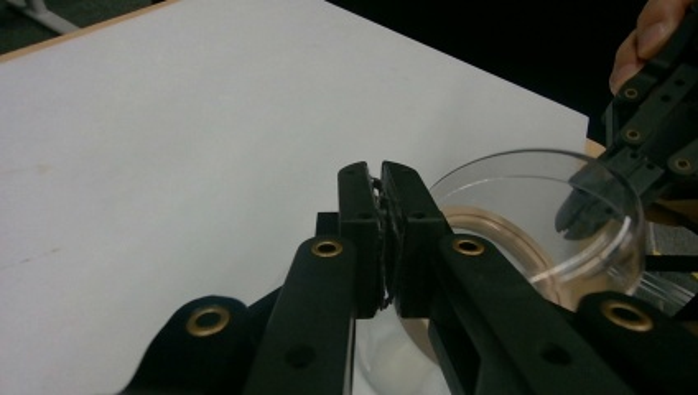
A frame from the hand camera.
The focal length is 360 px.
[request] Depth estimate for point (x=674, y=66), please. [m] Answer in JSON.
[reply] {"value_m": 0.158}
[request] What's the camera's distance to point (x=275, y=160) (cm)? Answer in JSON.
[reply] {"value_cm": 30.0}
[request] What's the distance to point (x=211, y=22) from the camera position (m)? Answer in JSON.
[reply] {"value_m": 0.417}
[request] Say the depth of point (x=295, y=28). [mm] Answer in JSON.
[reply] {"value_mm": 451}
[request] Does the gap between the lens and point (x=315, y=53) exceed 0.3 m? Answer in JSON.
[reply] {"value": true}
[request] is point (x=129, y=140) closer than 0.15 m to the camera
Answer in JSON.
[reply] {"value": false}
